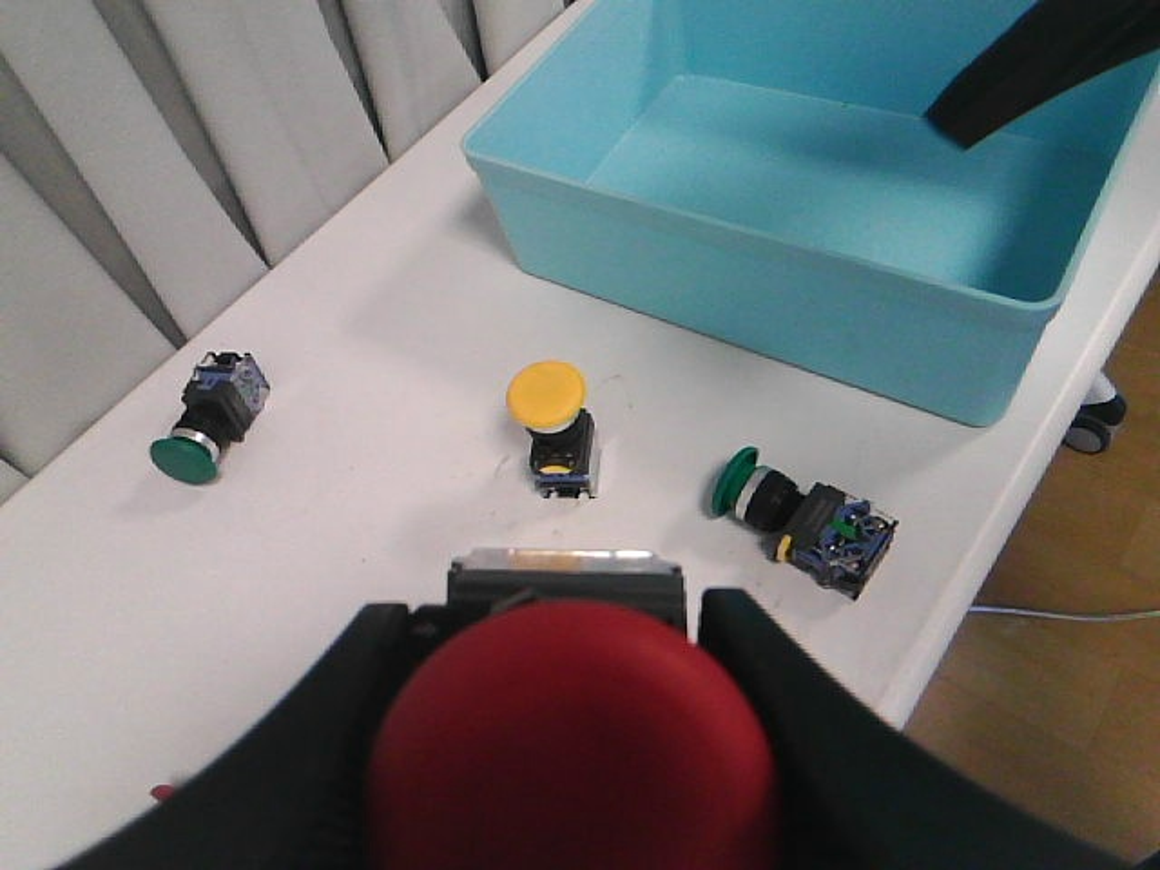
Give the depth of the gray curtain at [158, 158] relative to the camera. 49.9 centimeters
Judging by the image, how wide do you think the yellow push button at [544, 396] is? 3.7 centimeters
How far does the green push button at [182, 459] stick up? 4.1 centimeters
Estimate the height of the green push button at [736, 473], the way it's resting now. 3.6 centimeters
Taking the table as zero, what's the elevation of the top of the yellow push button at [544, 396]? 7.4 centimeters
